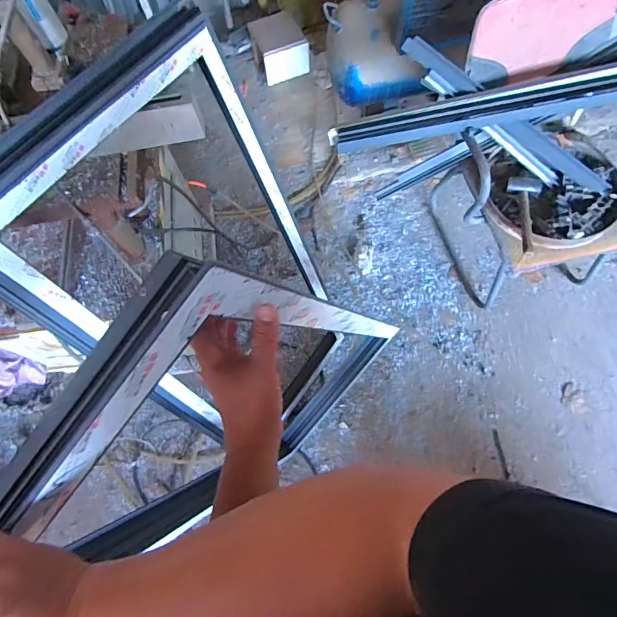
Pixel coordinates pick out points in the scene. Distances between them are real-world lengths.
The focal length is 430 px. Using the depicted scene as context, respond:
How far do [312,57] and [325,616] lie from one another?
2.488 metres

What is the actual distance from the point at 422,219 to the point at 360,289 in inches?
17.19

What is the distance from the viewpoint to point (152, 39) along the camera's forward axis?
0.691 meters

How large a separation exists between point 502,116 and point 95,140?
118.6cm

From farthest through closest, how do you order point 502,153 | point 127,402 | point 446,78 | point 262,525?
1. point 502,153
2. point 446,78
3. point 127,402
4. point 262,525

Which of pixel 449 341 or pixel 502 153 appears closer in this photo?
pixel 502 153

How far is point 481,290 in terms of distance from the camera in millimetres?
1723

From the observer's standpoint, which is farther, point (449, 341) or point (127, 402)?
point (449, 341)

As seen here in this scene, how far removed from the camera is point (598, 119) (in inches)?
80.90

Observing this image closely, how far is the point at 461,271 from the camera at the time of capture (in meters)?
1.779

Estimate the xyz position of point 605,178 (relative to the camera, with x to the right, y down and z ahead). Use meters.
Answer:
(0.922, -0.405, 1.356)

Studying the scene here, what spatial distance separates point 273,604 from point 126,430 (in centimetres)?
149.6

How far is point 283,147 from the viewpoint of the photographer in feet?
6.668

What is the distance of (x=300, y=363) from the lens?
65.18 inches

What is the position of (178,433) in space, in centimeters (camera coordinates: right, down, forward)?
(-47.9, 45.3, 157.1)

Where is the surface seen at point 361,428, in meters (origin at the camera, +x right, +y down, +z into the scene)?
(0.186, 0.424, 1.554)

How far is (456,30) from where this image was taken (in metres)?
1.543

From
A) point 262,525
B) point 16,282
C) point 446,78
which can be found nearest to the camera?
point 262,525

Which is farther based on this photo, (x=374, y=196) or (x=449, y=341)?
(x=374, y=196)

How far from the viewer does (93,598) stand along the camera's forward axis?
0.309 metres

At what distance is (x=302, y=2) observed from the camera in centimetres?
228.8

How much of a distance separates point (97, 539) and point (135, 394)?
1.805 feet

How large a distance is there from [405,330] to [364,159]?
0.832 m
